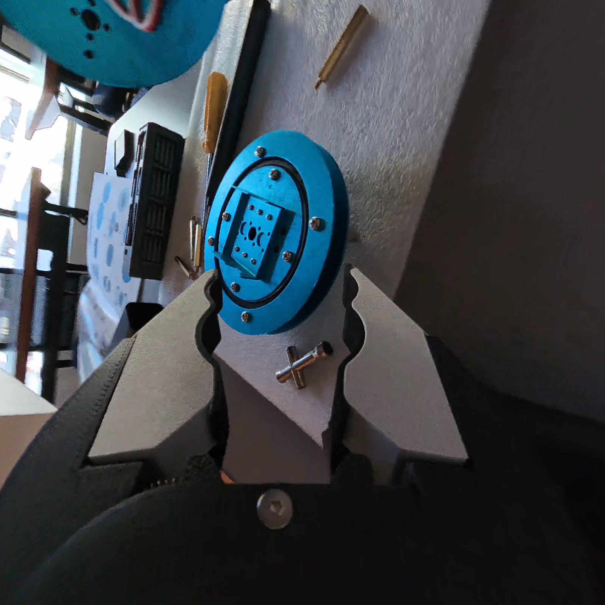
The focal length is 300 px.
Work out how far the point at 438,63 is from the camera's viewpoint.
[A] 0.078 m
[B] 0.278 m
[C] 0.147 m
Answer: C
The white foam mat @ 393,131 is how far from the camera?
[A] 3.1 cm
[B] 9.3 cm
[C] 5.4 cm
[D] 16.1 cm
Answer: D
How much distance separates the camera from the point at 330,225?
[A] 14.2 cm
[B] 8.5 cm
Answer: A
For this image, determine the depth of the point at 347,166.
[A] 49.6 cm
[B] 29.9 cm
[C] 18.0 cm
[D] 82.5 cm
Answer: C
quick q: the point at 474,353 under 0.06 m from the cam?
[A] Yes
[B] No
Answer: B
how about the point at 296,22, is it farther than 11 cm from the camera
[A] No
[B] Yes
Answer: B
